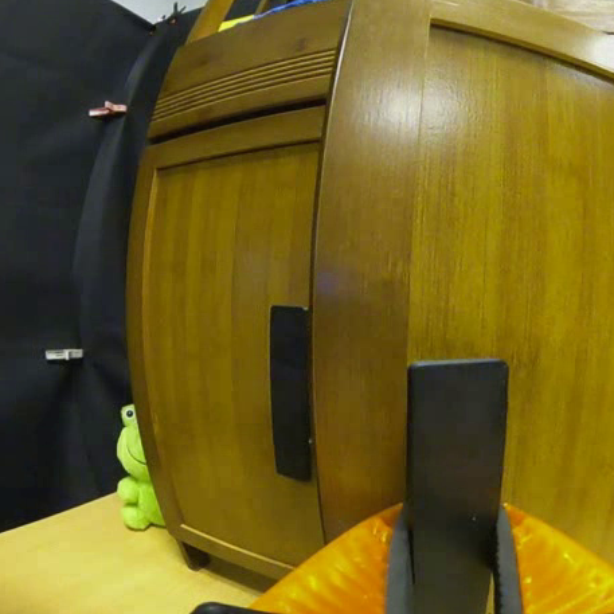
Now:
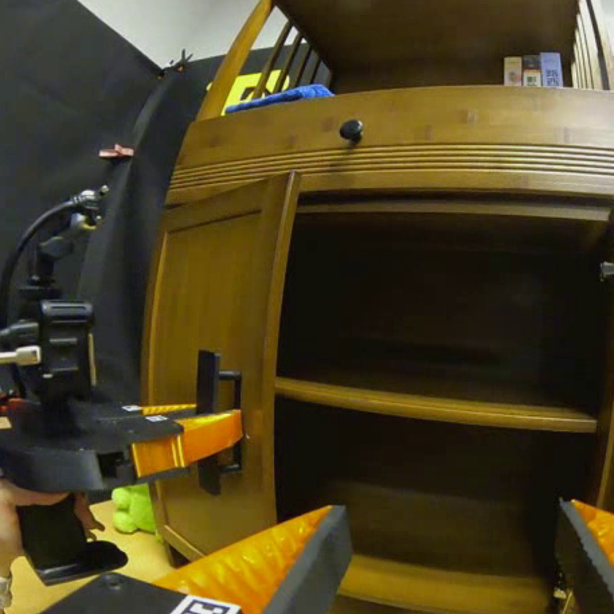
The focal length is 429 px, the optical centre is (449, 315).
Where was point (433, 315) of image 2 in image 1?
hidden
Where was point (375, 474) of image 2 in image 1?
hidden
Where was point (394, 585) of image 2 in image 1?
hidden
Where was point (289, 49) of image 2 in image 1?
out of view
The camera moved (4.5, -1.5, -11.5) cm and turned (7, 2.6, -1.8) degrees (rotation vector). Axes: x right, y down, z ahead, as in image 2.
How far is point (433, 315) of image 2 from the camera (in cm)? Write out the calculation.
Same point in image 1: hidden, so can't triangulate
Estimated depth: about 78.5 cm
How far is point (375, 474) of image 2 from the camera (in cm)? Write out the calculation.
Same point in image 1: hidden, so can't triangulate
Estimated depth: about 75.1 cm
